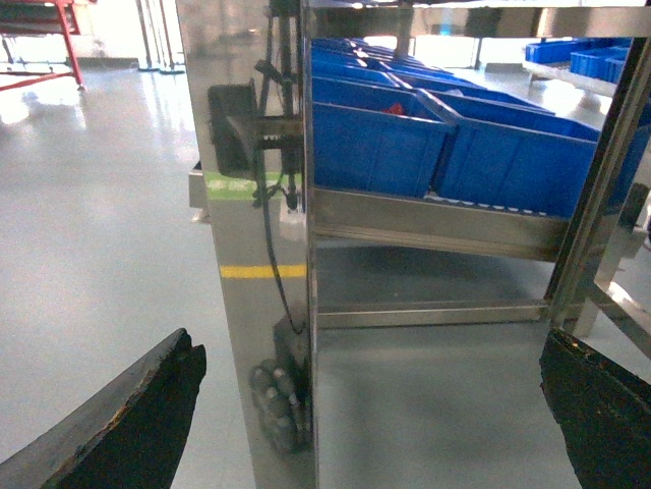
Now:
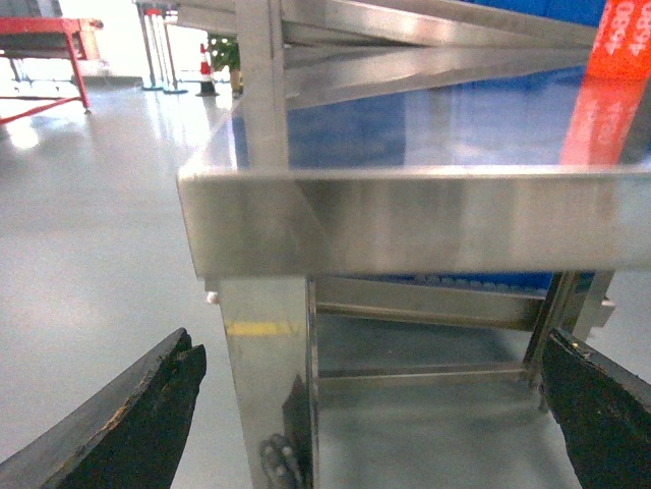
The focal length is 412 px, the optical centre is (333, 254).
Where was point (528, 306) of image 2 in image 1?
[552, 230]
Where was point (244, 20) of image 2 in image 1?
out of view
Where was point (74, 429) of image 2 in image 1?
on the gripper
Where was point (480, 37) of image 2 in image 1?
out of view
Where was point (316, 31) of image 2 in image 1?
out of view
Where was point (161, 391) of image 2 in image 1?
on the gripper
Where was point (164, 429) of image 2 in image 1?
on the gripper
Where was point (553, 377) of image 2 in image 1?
on the gripper
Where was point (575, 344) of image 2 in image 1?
on the gripper
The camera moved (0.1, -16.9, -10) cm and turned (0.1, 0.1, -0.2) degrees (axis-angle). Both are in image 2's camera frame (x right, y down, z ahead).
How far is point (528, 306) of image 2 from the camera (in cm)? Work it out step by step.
Same point in image 1: (552, 230)
Lens distortion: small
With the camera's turn undone = (552, 230) rotated by (-0.1, -0.1, 0.2) degrees = (551, 232)
Shift in y = 232 - 306 = -74 px
Pixels from centre = 232 - 254 = -22 px
Depth = (focal length * move down - pixels from centre * move ahead) / shift = (412 * (-16.9) - (-22) * (-10)) / (-74) = (-6962.8 - 220) / (-74) = -7182.8 / (-74) = 97.1 cm
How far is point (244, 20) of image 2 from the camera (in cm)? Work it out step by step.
Same point in image 1: out of view, so can't triangulate
Depth: about 61.8 cm
